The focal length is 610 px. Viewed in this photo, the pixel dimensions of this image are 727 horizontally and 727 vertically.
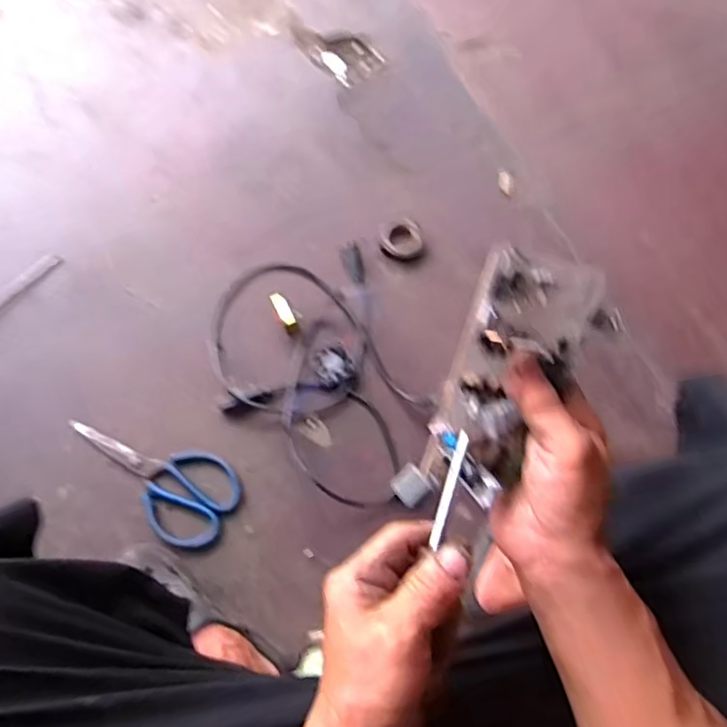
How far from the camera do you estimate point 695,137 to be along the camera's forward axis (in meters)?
0.995

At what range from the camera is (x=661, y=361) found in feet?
2.953

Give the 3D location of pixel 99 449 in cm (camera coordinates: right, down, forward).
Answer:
(-32.7, 10.6, 74.4)

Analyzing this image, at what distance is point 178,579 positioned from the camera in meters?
0.668

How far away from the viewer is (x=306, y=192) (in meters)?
0.883

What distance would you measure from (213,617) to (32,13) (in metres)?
0.920

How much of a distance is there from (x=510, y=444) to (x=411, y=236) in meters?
0.542

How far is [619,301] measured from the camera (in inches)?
36.58

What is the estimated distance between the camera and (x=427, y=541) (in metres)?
0.342

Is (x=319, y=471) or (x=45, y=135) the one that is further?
(x=45, y=135)

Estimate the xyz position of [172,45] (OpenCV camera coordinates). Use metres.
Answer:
(-0.293, -0.486, 0.938)

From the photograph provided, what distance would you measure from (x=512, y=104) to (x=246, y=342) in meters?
0.583

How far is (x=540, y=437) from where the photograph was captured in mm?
342

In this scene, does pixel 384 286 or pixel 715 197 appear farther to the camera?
pixel 715 197

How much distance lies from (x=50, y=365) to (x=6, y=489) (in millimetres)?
167

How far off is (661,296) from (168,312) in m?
0.699

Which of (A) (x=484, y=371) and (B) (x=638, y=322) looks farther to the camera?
(B) (x=638, y=322)

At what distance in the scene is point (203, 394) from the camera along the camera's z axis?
2.604 ft

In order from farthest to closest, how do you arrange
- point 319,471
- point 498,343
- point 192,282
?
point 192,282, point 319,471, point 498,343

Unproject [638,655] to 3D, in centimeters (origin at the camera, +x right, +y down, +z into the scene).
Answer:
(14.7, 15.7, 33.3)

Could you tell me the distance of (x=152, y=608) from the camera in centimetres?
46.6

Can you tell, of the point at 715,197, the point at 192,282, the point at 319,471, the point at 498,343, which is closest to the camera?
the point at 498,343

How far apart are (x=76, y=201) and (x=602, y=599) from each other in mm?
832
